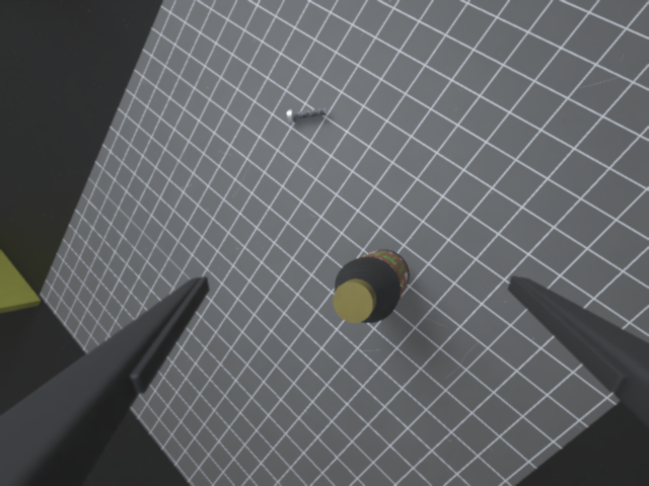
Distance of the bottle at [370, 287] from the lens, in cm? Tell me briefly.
Depth: 22.4 cm.

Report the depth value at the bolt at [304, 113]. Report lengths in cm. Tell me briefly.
Roughly 36.0 cm.

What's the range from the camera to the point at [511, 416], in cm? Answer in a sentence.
The point at [511, 416] sits about 31.0 cm away.

